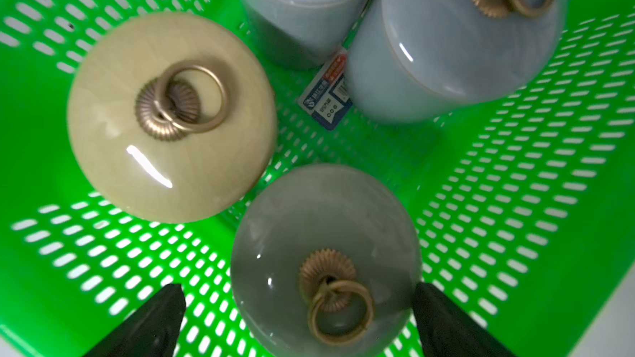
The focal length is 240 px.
1. Depth reading at the grey tea canister at <323, 240>?
about 3.6 in
2. Per the end effector's camera, does it need to go up or down to point at the grey tea canister at <323, 240>?
up
3. How far laterally do the gripper fingers have to travel to be aligned with the grey tea canister at <323, 240>?
right: 0.4 in
